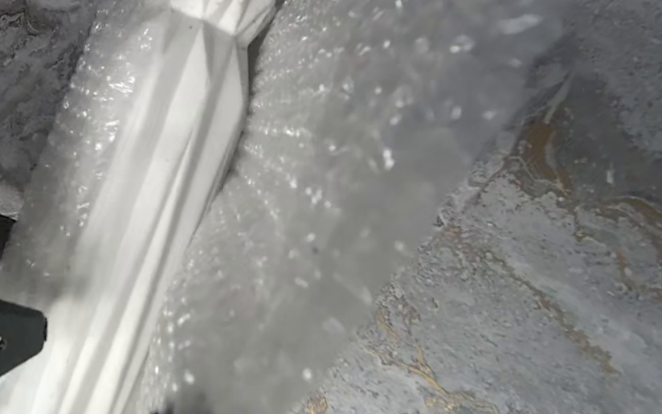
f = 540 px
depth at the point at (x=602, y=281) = 25.1 centimetres
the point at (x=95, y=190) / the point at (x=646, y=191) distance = 23.3 centimetres
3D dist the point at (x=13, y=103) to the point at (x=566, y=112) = 32.9 centimetres
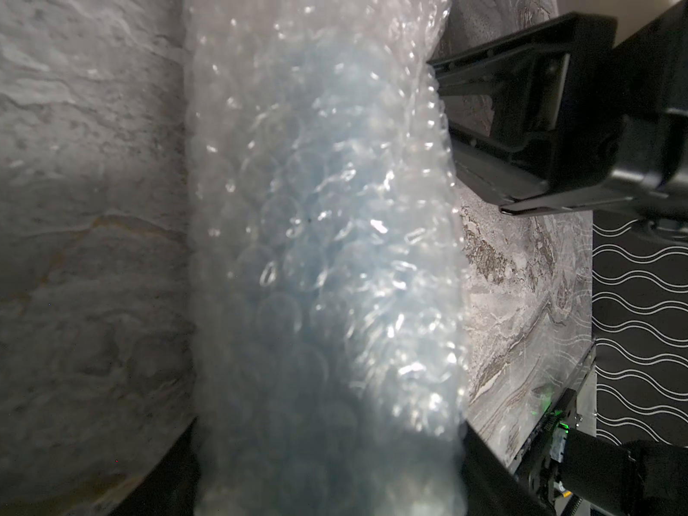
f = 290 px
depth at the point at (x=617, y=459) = 31.4 centimetres
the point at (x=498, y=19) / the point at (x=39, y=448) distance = 34.4 centimetres
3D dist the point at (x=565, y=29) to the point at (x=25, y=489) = 21.7 centimetres
